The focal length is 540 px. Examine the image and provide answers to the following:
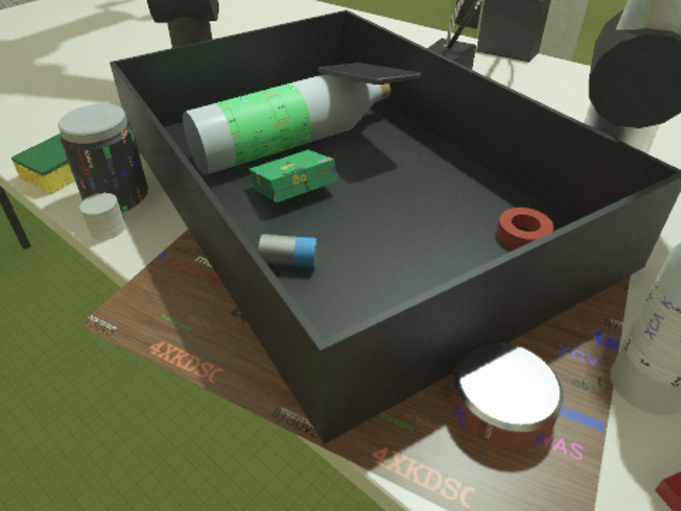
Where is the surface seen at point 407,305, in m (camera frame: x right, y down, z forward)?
(0.048, 0.036, 0.398)

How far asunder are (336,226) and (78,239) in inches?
12.34

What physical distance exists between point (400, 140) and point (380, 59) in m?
0.156

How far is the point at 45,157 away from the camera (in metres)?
0.716

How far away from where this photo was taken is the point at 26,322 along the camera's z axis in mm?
1570

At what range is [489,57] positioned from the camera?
1.047 metres

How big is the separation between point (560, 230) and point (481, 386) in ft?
0.473

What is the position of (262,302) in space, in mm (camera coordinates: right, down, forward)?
(-67, 40, 462)

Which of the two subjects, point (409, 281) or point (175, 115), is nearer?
point (409, 281)

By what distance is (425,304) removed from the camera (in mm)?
406

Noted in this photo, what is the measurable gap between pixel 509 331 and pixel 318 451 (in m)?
0.204

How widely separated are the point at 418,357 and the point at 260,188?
334mm

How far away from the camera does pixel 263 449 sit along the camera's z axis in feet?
4.212

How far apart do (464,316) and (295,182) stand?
29.6 cm

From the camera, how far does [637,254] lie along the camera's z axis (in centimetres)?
57.3

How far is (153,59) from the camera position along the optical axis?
2.539ft

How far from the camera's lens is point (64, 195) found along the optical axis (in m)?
0.711

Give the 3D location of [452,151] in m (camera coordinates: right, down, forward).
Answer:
(0.160, -0.149, 0.781)

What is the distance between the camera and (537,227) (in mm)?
636
